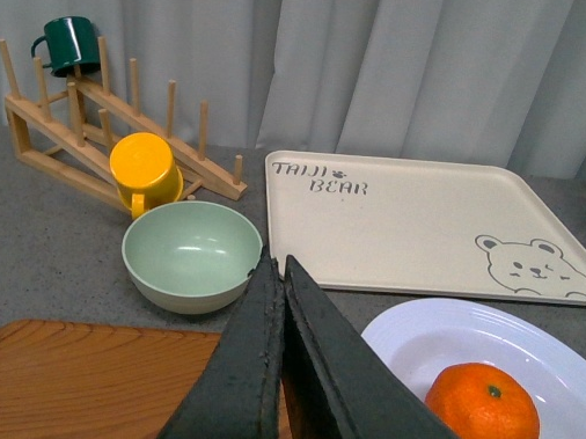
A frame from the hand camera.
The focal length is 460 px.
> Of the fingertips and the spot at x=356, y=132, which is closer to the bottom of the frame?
the fingertips
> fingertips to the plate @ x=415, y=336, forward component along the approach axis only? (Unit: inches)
8.5
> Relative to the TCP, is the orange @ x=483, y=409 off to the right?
yep
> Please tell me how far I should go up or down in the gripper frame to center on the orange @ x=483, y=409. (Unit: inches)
down 8.7
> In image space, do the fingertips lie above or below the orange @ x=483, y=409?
above
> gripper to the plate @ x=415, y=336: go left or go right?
right
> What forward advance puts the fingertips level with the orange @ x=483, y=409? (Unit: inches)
4.5
